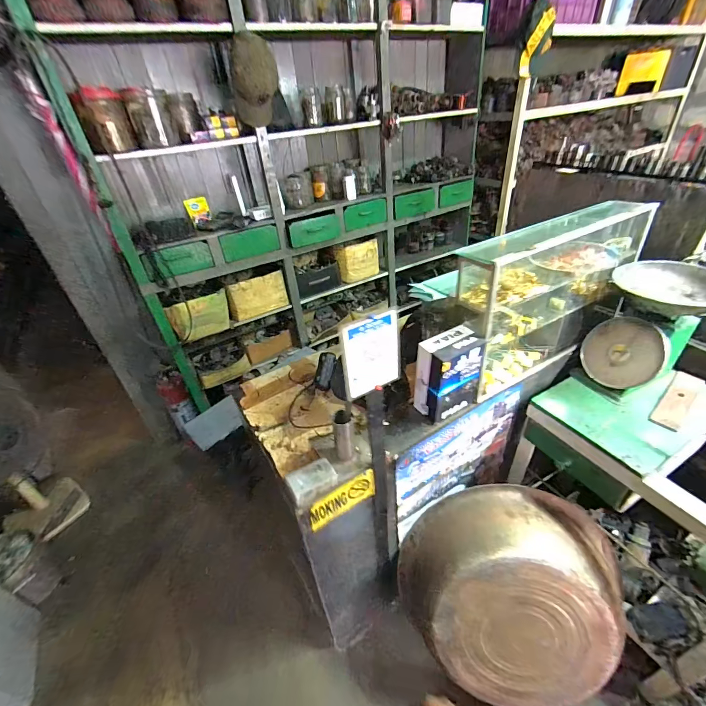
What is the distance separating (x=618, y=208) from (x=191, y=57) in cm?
168.6

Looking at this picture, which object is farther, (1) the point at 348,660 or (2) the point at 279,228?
(2) the point at 279,228

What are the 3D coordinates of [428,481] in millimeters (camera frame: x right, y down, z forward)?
(222, 377, 1034)

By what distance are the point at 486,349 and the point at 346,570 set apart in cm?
73.5

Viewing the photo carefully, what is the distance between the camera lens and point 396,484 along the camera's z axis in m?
0.932

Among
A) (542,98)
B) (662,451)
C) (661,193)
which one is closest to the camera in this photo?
(662,451)

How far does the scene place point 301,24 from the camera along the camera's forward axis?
59.46 inches

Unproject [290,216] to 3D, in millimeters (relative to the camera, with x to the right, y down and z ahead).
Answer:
(-295, -644, 1666)

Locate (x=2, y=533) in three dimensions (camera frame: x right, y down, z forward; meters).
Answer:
(-1.627, 0.838, 1.635)

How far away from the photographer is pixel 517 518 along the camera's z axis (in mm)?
978

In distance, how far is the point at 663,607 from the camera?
0.997 metres

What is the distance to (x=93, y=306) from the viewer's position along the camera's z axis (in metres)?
1.619

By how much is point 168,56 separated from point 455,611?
2194mm

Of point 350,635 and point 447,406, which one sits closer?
point 447,406

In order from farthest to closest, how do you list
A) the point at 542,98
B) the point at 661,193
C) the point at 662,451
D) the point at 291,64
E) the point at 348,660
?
1. the point at 542,98
2. the point at 291,64
3. the point at 348,660
4. the point at 661,193
5. the point at 662,451

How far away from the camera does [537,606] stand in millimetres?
932

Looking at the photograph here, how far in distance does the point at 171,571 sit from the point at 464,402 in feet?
4.930

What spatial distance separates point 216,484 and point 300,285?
1.131 metres

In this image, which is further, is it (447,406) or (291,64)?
(291,64)

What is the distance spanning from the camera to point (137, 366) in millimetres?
1859

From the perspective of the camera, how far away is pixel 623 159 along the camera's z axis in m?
1.130

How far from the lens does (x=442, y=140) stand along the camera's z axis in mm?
2331

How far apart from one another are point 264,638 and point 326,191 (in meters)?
2.041
